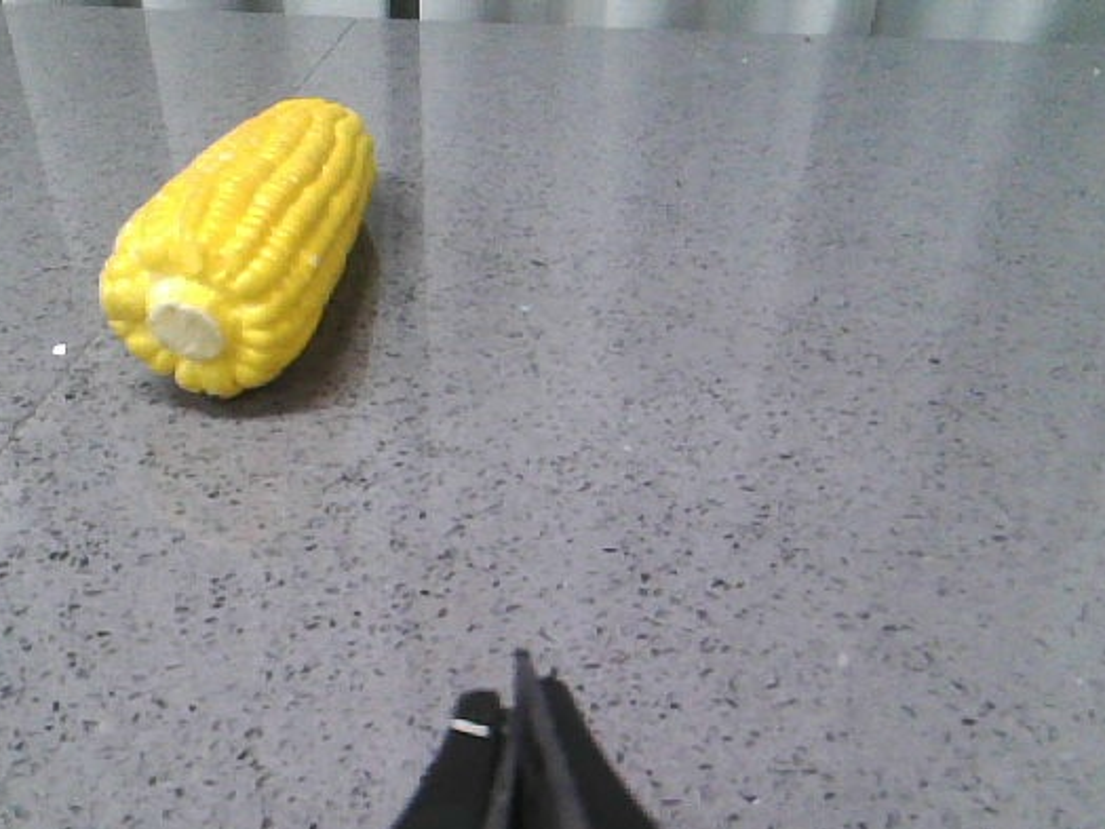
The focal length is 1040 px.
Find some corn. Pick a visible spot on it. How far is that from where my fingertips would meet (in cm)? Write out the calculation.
Where the fingertips would meet: pixel (526, 766), depth ≈ 11.7 cm
Corn: pixel (222, 273), depth ≈ 24.3 cm
Ahead = object depth - fingertip depth = 24.3 - 11.7 = 12.6 cm
Right of the fingertips ≈ -6.7 cm
Down from the fingertips ≈ -8.0 cm
Straight-line distance = sqrt(ahead^2 + right^2 + down^2) = sqrt(12.6^2 + (-6.7)^2 + (-8.0)^2) = 16.4 cm
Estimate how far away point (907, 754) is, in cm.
17.9
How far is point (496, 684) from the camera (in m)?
0.19
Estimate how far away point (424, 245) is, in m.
0.36
